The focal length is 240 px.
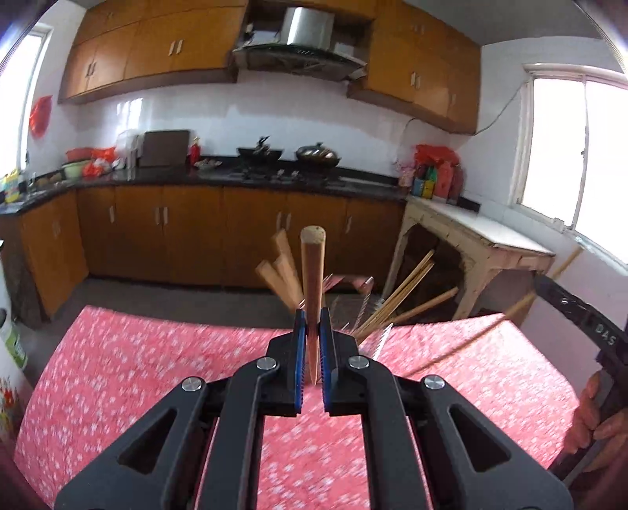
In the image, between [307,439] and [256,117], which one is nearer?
[307,439]

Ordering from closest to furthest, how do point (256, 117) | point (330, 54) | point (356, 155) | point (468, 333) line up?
point (468, 333) → point (330, 54) → point (256, 117) → point (356, 155)

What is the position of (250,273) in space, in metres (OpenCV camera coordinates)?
(-0.415, 0.124, 1.566)

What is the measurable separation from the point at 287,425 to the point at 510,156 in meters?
2.12

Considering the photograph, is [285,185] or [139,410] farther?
[285,185]

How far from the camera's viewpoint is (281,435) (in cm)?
27.3

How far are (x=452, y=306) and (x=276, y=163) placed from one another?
1682mm

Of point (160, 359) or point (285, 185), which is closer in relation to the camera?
point (160, 359)

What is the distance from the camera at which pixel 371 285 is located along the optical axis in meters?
0.39

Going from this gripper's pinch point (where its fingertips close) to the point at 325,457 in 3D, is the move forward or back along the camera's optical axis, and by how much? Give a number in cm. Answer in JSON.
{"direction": "forward", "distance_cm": 11.6}

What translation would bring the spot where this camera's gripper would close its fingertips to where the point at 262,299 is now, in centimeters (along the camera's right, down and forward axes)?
(-34.3, 26.6, 145.8)

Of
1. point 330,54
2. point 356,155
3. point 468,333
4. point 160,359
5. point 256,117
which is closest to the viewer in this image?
point 160,359

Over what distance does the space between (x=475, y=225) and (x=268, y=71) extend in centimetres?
179.9

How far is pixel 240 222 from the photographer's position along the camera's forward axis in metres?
1.40

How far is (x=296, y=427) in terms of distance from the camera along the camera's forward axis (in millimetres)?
289

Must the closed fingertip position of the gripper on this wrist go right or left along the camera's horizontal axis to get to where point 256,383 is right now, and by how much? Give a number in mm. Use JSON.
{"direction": "left", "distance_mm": 17}

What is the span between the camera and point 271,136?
67.91 inches

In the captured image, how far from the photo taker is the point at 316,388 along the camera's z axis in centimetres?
36.3

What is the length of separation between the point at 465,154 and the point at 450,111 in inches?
19.06

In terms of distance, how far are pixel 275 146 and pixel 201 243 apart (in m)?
0.96

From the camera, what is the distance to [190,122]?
5.041ft

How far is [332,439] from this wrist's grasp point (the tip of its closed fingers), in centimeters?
27.7

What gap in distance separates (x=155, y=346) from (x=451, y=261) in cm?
170.1

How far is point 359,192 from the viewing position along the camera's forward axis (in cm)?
147.1

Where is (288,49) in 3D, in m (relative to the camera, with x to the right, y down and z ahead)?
(-0.154, -1.264, 1.087)

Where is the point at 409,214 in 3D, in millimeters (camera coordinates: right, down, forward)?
(621, -260, 1459)

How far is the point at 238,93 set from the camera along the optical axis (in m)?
1.52
